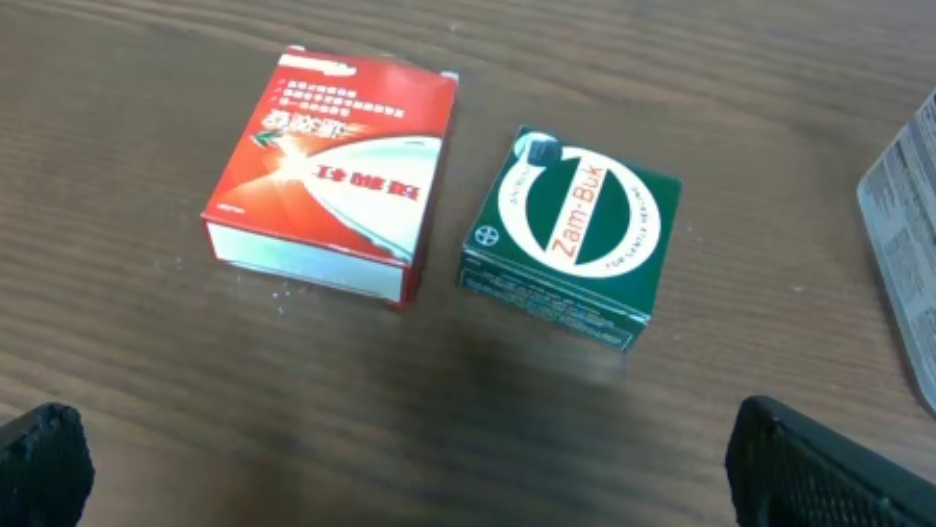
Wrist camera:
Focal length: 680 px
Q: Hooking the red box at 315,219 and towing it rightward across the picture would take it which way, toward the centre or away from the centre?
A: Toward the centre.
Q: If this photo were rotated 180 degrees, would the red box at 315,219 end up right of centre?
A: Yes.
